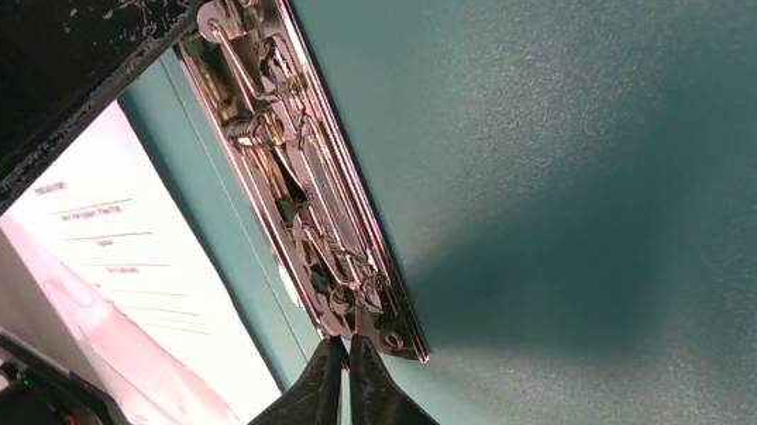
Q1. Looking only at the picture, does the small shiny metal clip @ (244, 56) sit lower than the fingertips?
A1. No

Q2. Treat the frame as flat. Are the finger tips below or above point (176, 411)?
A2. Above

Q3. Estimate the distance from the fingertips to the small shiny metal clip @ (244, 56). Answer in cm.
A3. Approx. 7.5cm

